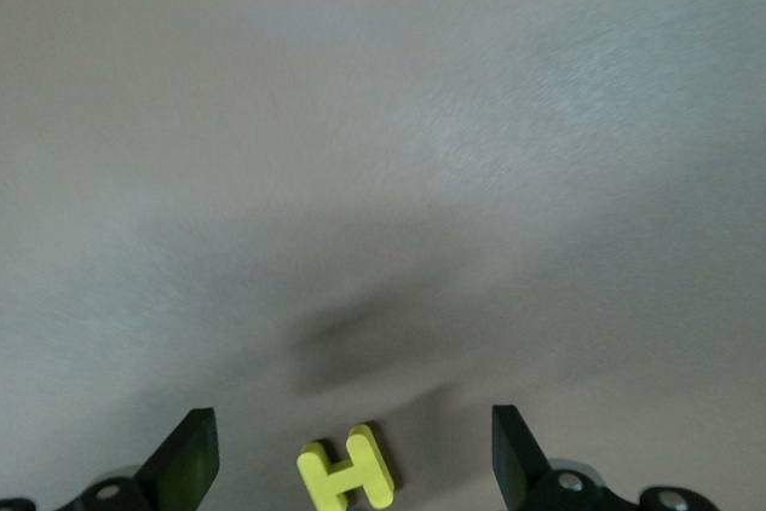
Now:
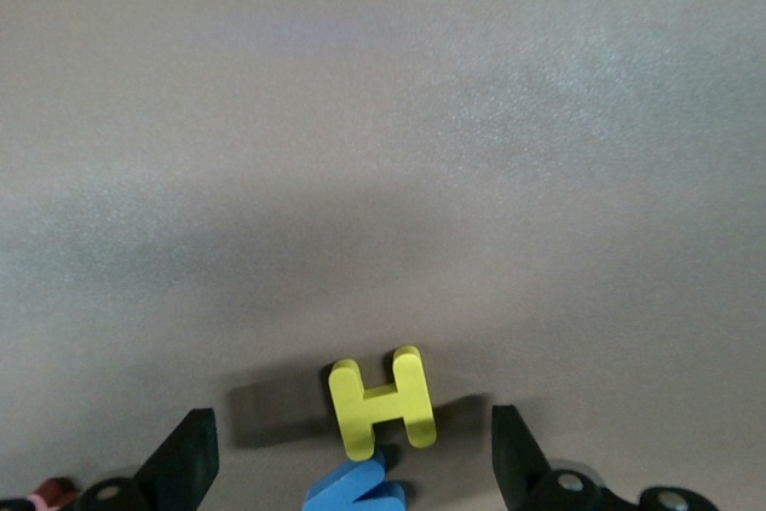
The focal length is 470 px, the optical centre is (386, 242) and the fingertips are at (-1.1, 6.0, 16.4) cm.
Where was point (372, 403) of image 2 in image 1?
[334, 478]
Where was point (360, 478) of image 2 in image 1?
out of view
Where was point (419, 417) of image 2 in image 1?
[375, 483]
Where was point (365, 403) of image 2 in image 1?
[329, 478]
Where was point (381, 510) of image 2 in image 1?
out of view
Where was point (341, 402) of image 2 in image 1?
[309, 479]
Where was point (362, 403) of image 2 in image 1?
[326, 479]
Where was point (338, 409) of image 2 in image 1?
[307, 485]
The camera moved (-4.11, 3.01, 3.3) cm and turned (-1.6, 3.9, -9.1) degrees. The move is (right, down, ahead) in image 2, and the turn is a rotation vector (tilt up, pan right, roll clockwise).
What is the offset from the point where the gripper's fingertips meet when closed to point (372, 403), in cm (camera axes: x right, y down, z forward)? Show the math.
Same point in image 1: (334, 478)
Lens distortion: small
Without the rotation = (334, 478) rotated by (1.6, -3.9, 9.1) degrees = (267, 451)
Shift in x = 267 - 372 = -105 px
Pixels from centre = 267 - 386 = -119 px
Depth = (focal length * move right - pixels from centre * move ahead) / shift = (470 * (-4.11) - (-119) * 3.3) / (-105) = (-1931.7 - (-392.7)) / (-105) = -1539 / (-105) = 14.7 cm
Right of the camera = (x - centre x) * depth / focal length = (372 - 386) * 14.7 / 470 = -0.4 cm
Down from the camera = (y - centre y) * depth / focal length = (403 - 242) * 14.7 / 470 = 5.0 cm
From the fingertips = (right, down, depth) - fingertips = (-0.4, 5.0, 14.7) - (-1.1, 6.0, 16.4) = (0.7, -1.0, -1.7) cm
Would closing now pinch that exact spot? maybe
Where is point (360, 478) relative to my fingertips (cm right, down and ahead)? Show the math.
Same point in image 1: out of view, so can't triangulate
Depth by eye: about 15.1 cm
Right of the camera = (x - centre x) * depth / focal length = (360 - 386) * 15.1 / 470 = -0.8 cm
Down from the camera = (y - centre y) * depth / focal length = (478 - 242) * 15.1 / 470 = 7.6 cm
From the fingertips = (right, down, depth) - fingertips = (-0.8, 7.6, 15.1) - (-1.1, 6.0, 16.4) = (0.3, 1.6, -1.3) cm
Would closing now pinch that exact spot? maybe
